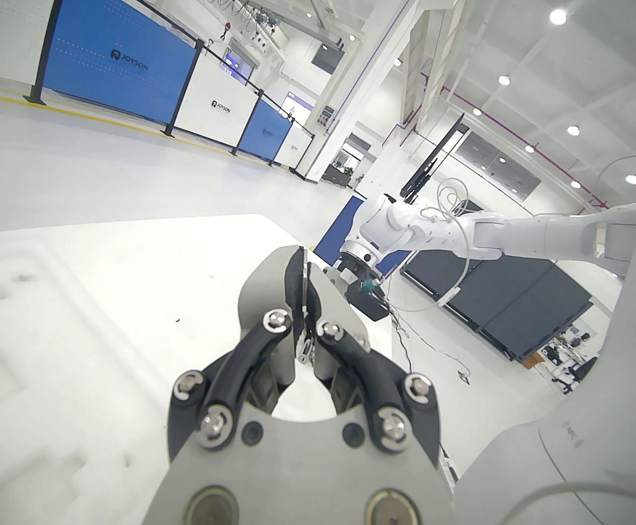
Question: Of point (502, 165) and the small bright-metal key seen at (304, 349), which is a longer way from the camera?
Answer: Point (502, 165)

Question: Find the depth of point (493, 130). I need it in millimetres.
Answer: Around 6410 millimetres

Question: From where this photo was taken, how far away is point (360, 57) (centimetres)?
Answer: Around 513.8 centimetres

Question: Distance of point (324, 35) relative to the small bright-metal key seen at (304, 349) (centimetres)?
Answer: Around 747.7 centimetres

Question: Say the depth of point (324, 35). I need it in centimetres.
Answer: Around 532.1 centimetres

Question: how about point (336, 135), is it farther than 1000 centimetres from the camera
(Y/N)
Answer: N

